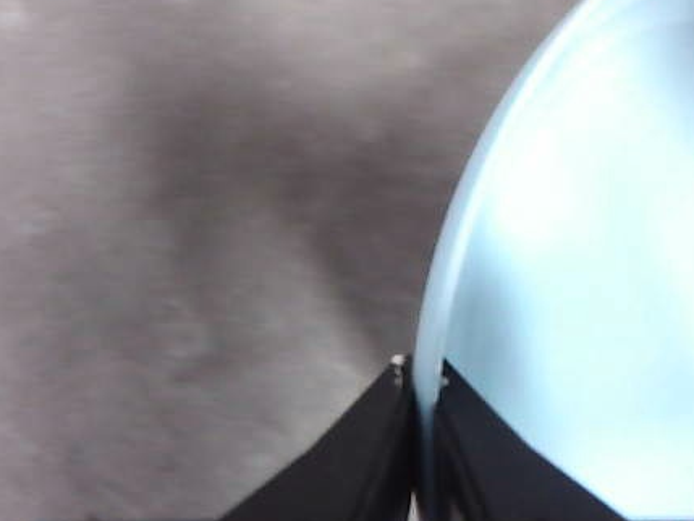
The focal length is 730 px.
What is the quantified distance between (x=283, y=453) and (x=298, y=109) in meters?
0.136

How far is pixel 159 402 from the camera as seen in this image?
278 millimetres

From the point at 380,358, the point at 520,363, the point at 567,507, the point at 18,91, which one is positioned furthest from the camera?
the point at 18,91

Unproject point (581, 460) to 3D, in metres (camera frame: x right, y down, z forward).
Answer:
(0.054, 0.046, 0.168)

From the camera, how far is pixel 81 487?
0.892ft

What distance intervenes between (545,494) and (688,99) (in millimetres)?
127

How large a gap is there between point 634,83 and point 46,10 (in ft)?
0.827

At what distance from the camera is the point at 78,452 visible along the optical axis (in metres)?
0.275

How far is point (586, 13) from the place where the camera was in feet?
0.479

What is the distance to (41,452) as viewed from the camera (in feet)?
0.902

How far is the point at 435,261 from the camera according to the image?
0.401 ft

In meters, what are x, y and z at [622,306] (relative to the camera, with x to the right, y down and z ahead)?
(0.066, 0.011, 0.172)

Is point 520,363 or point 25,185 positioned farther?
point 25,185

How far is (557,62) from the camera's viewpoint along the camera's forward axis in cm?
14.7

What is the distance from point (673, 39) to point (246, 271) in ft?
0.582

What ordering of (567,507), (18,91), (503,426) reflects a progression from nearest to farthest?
(567,507), (503,426), (18,91)

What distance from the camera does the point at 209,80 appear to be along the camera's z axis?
0.309 meters

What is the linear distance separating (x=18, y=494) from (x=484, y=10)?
10.32 inches

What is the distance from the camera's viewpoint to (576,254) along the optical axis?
16.4 centimetres

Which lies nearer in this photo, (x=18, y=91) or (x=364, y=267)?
(x=364, y=267)

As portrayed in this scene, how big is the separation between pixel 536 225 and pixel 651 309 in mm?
43

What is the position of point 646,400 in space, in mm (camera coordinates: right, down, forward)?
(73, 35, 176)

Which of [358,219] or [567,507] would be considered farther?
[358,219]
